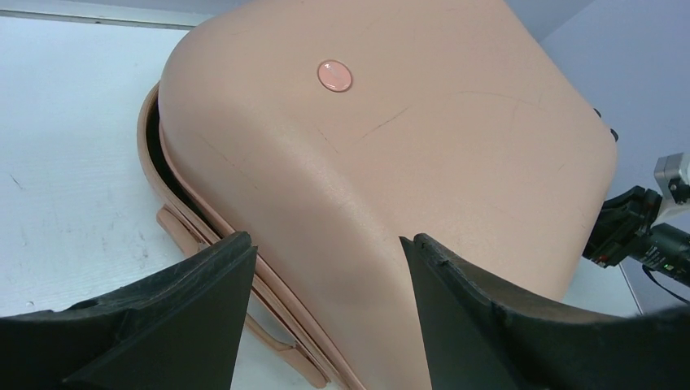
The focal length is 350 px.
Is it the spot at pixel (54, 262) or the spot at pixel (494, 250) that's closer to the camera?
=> the spot at pixel (494, 250)
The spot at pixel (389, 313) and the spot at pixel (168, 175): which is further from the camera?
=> the spot at pixel (168, 175)
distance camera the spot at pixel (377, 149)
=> 253 millimeters
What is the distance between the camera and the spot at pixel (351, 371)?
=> 280 millimeters
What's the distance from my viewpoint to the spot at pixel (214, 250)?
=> 117 millimeters
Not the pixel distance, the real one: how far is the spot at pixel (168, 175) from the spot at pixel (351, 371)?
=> 218 millimeters
